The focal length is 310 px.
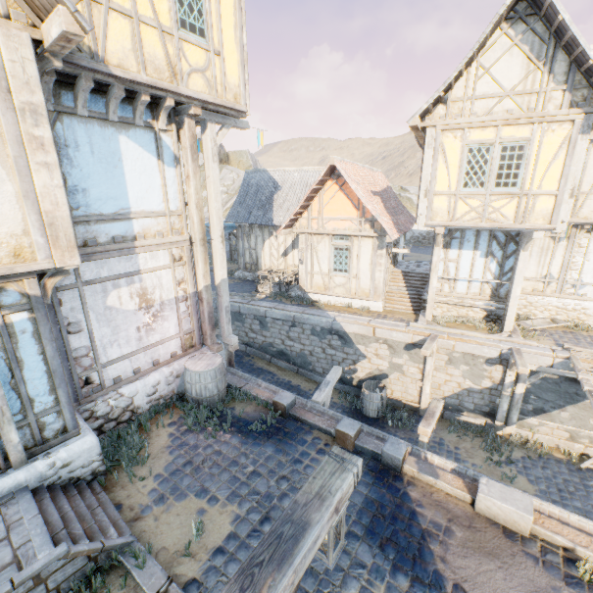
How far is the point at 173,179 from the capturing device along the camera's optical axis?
7.24 m

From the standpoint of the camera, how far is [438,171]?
9.90 metres

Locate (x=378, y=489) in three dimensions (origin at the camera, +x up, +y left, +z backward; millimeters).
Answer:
(-3458, -1477, -5609)

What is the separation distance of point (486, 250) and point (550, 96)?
16.6 feet

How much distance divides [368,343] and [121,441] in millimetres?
9008

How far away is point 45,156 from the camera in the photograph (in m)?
4.41

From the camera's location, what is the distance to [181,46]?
6240 mm

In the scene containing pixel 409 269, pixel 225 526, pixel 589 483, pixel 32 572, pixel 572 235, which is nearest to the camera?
pixel 32 572

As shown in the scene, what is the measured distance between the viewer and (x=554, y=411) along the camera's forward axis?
1042 centimetres

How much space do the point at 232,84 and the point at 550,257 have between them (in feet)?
42.7

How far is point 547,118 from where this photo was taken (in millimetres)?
8389

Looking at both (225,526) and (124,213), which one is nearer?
(225,526)

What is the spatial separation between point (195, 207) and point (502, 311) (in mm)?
11719

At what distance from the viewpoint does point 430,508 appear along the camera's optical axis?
17.3ft

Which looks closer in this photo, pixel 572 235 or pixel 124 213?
pixel 124 213

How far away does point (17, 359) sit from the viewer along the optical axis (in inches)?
188

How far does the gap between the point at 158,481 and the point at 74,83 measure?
23.5 ft

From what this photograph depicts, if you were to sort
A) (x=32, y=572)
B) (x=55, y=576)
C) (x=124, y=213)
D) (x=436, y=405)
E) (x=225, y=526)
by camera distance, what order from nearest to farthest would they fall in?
(x=32, y=572) → (x=55, y=576) → (x=225, y=526) → (x=124, y=213) → (x=436, y=405)

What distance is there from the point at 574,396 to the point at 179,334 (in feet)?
40.6

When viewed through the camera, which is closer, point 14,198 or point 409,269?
point 14,198

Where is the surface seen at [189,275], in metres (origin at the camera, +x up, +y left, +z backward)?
(0.52, 2.71, -8.00)

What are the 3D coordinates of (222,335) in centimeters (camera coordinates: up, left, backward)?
(-115, 219, -928)

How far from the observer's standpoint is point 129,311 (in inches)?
274
